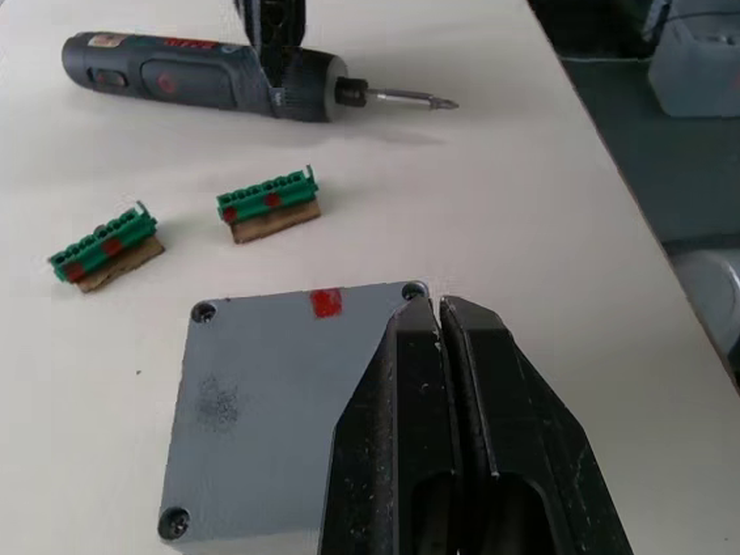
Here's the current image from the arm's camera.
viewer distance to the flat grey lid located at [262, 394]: 154 millimeters
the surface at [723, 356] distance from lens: 209 millimeters
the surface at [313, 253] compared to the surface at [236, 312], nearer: The surface at [236, 312]
